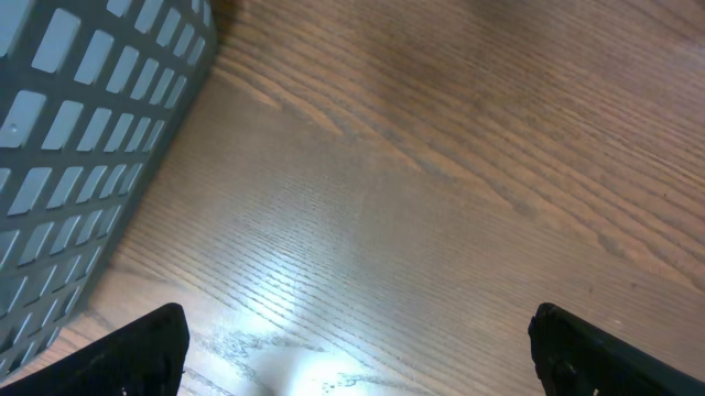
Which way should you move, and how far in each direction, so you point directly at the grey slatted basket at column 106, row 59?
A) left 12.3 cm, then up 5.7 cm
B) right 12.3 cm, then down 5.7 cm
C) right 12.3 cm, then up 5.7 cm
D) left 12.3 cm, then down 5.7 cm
A) left 12.3 cm, then up 5.7 cm
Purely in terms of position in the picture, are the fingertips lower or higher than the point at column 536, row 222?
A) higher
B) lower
B) lower
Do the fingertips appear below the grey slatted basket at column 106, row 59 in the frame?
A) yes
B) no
A) yes
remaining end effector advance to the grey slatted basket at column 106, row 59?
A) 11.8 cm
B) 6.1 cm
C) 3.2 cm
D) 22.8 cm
A) 11.8 cm
